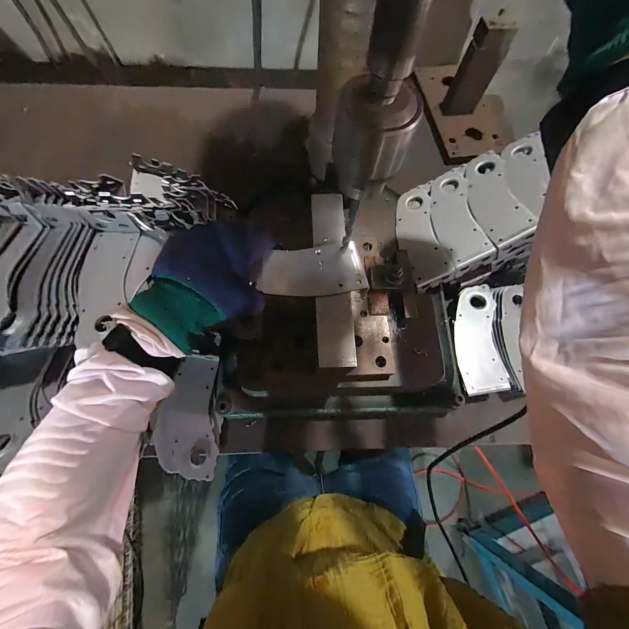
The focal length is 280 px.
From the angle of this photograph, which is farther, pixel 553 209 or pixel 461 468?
pixel 461 468

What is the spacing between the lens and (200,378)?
43.8cm

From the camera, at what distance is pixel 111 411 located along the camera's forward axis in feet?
0.730

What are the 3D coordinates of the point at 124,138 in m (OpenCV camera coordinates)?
(-0.440, -0.409, 0.647)

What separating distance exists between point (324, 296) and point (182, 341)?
0.486 feet

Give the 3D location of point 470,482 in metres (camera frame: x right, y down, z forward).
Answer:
(0.603, 0.648, 1.079)

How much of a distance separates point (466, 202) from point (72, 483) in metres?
0.576

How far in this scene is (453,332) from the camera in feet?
1.488

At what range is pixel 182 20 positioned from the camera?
0.850 metres

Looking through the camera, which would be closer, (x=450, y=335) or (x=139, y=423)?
(x=139, y=423)

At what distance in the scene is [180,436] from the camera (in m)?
0.406

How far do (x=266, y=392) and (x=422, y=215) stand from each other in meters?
0.383

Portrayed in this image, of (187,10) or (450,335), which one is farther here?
(187,10)

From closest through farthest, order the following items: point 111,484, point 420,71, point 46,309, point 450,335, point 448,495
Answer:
point 111,484, point 46,309, point 450,335, point 420,71, point 448,495

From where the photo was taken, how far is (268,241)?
31.8cm

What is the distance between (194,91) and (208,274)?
640 millimetres

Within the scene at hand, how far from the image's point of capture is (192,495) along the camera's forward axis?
1.036m

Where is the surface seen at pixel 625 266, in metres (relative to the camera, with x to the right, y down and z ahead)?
(0.177, -0.027, 0.159)

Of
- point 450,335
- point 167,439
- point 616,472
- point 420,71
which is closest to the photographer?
point 616,472

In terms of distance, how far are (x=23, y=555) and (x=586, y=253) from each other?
410 millimetres

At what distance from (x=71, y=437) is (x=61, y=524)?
0.057 metres

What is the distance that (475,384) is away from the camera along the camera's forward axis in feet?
1.384

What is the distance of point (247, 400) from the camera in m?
0.406
